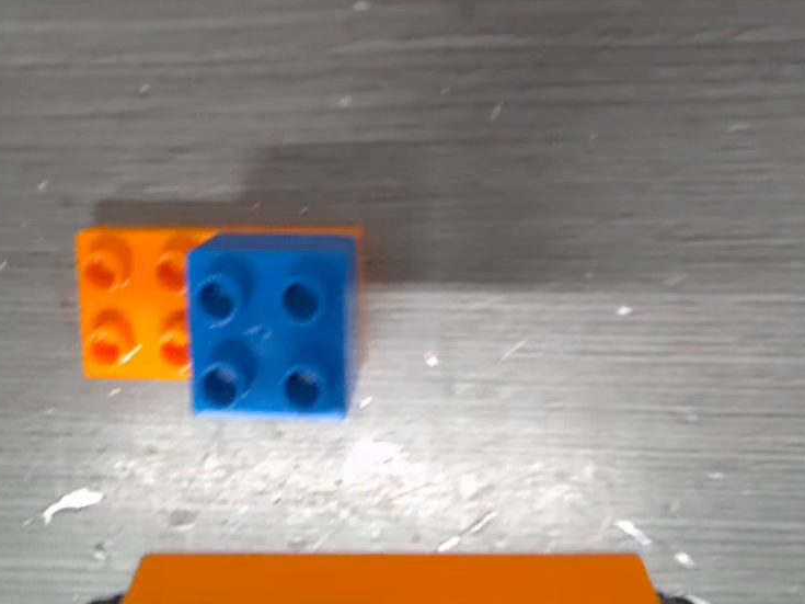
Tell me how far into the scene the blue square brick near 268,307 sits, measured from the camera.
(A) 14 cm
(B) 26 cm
(A)
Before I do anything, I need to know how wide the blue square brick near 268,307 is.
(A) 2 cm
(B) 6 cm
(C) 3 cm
(C)
